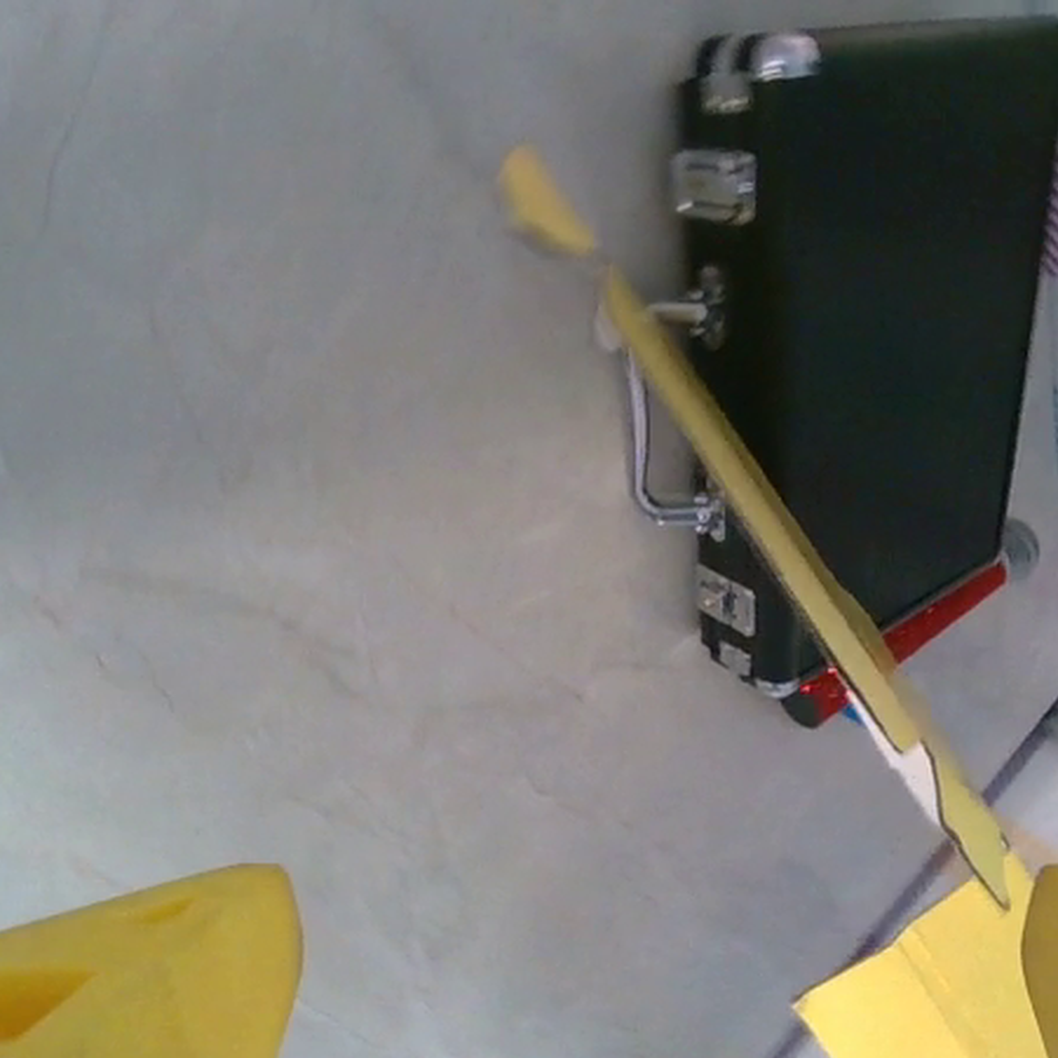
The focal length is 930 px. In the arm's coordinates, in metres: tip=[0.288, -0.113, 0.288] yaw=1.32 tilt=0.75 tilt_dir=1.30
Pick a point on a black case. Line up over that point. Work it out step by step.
Black case: pixel (880, 306)
Where the gripper would land: (31, 390)
Gap right in the picture ≈ 0.310 m
Gap up in the picture ≈ -0.008 m (measured parallel to the ground, though from here the point appears above the landing spot)
Picture right, in the arm's axes = (cos(yaw), sin(yaw)) = (cos(1.32), sin(1.32)) = (0.248, 0.969)
Picture up, in the arm's axes = (-sin(yaw), cos(yaw)) = (-0.969, 0.248)
Move = gap right * picture right + gap up * picture up = 0.310 * (0.248, 0.969) + (-0.008) * (-0.969, 0.248) = (0.085, 0.298) m
New position = tip + move = (0.288, -0.113) + (0.085, 0.298) = (0.373, 0.185) m
Distance to move = sqrt(0.085^2 + 0.298^2) = 0.310 m
Lined up before the move (within 0.02 m)? 0.310 >= 0.02, so no
